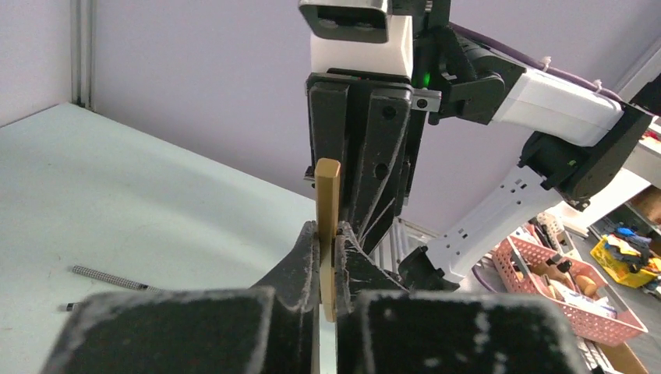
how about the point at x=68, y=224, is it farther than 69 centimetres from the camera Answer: no
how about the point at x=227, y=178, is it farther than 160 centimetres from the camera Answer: no
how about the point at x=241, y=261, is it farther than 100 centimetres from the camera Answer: no
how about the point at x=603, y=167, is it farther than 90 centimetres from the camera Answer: no
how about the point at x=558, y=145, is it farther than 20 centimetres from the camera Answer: yes
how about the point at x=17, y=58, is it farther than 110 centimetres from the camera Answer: no
